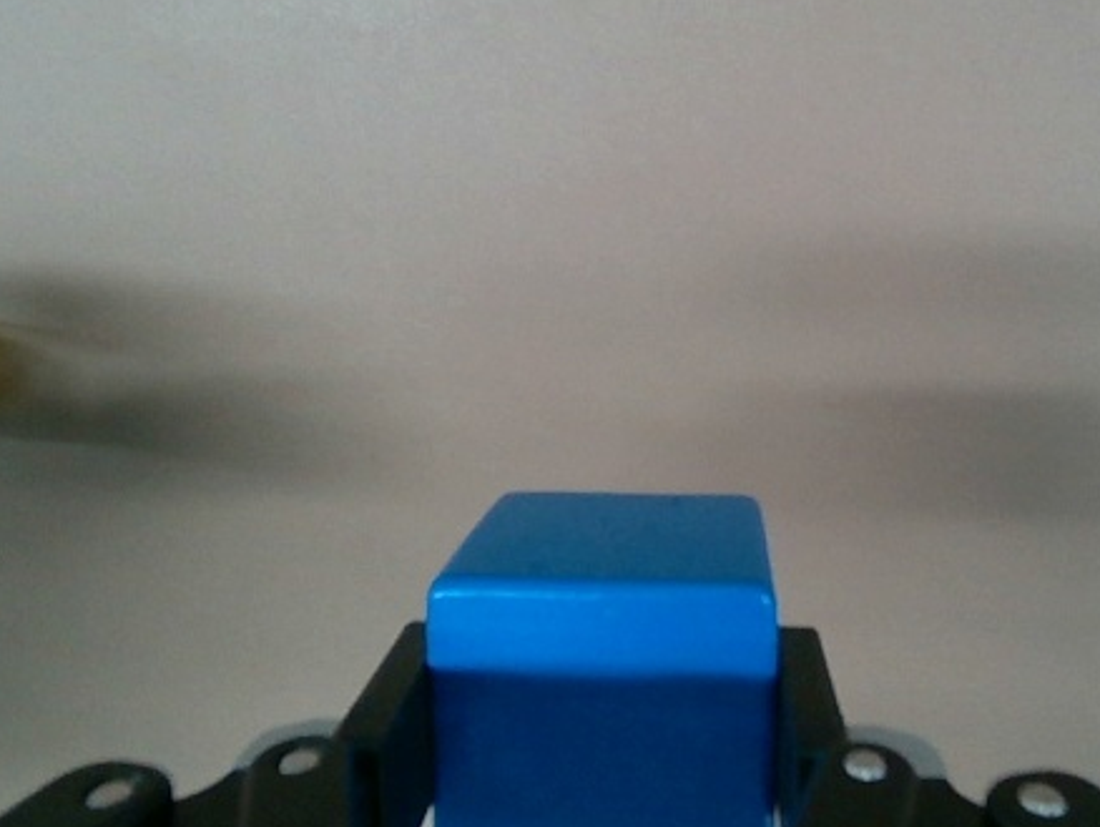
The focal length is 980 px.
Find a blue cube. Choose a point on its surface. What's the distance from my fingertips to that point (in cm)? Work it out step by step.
Where the fingertips would meet: at (617, 679), depth ≈ 16.4 cm
Blue cube: at (598, 722), depth ≈ 13.7 cm
Forward = object depth − fingertip depth = 13.7 − 16.4 = -2.7 cm
Right of the fingertips ≈ -0.1 cm
Down from the fingertips ≈ -0.4 cm
Straight-line distance = √(forward² + right² + down²) = √((-2.7)² + (-0.1)² + (-0.4)²) = 2.7 cm
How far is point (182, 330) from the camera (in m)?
0.425
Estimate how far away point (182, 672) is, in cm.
46.8
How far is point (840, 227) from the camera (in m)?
0.397
